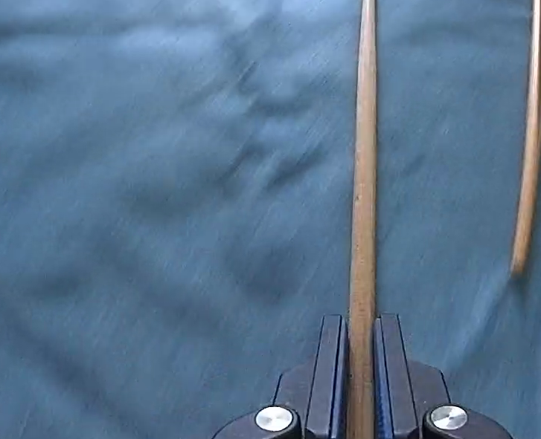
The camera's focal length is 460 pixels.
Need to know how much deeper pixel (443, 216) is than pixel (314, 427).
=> 73 millimetres
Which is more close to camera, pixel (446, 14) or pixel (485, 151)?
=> pixel (485, 151)
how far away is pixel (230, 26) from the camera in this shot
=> 182 millimetres
